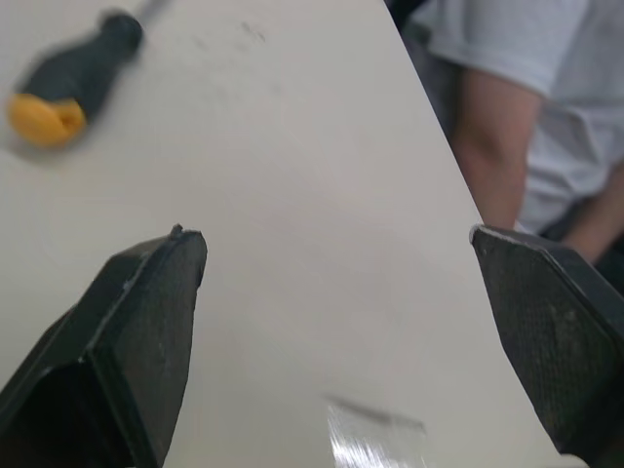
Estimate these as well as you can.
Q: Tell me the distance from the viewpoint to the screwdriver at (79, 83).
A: The screwdriver at (79, 83) appears at a camera distance of 16.2 cm.
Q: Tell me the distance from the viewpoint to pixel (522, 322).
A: Pixel (522, 322) appears at a camera distance of 7.6 cm.
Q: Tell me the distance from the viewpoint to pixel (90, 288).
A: Pixel (90, 288) appears at a camera distance of 6.2 cm.
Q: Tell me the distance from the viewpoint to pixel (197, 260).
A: Pixel (197, 260) appears at a camera distance of 9.5 cm.
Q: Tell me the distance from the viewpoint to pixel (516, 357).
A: Pixel (516, 357) appears at a camera distance of 7.9 cm.
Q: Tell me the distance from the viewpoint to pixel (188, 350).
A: Pixel (188, 350) appears at a camera distance of 8.5 cm.
